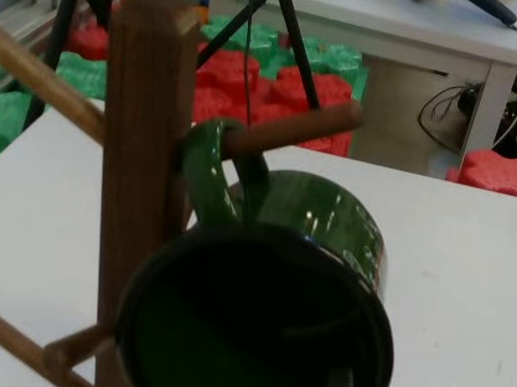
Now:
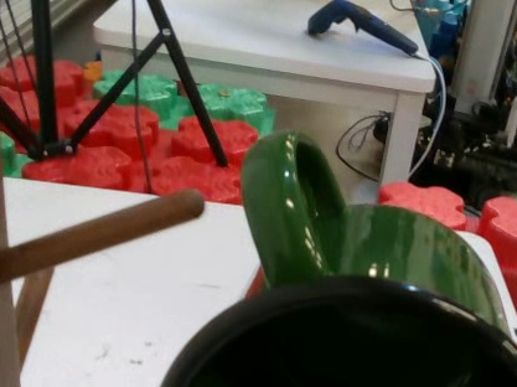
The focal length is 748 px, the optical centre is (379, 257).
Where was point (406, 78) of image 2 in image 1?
[501, 49]
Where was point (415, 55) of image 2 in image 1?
[513, 26]
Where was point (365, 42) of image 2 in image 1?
[463, 9]
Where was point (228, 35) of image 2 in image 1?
out of view
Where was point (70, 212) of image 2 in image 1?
hidden
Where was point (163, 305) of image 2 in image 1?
hidden
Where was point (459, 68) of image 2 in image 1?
out of view
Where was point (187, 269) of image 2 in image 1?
hidden
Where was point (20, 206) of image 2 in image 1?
hidden
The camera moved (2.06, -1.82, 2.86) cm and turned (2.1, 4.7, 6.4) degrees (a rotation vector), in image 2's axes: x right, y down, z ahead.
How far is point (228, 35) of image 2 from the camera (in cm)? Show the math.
Same point in image 1: out of view, so can't triangulate
Depth by eye ≈ 137.8 cm
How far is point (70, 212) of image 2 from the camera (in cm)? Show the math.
Same point in image 1: hidden, so can't triangulate
Depth by eye ≈ 77.7 cm
